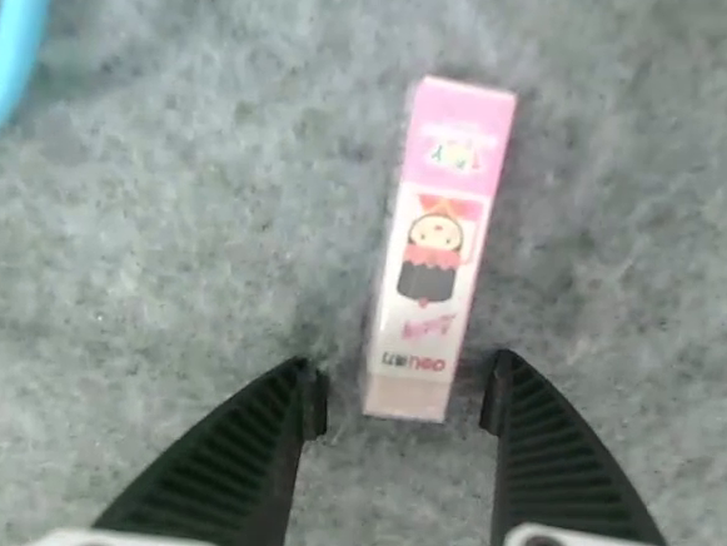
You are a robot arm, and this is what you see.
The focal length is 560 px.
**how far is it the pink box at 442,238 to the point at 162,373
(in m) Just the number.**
0.064

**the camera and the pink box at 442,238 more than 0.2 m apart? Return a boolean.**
false

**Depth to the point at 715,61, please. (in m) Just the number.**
0.110

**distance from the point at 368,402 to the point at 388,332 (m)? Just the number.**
0.016

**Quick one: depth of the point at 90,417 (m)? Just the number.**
0.121

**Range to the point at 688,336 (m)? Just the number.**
0.126

